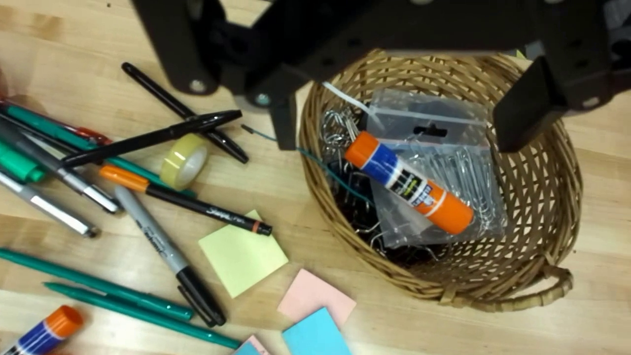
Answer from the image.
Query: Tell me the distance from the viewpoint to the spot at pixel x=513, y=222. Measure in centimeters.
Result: 32.6 cm
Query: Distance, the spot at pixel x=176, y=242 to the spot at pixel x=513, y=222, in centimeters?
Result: 30.0 cm
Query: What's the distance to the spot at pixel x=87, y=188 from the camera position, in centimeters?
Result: 29.7 cm
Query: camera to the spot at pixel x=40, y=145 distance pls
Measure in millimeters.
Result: 303 mm
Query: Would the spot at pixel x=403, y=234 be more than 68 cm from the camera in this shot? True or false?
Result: False
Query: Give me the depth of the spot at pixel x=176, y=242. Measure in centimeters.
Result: 31.3 cm
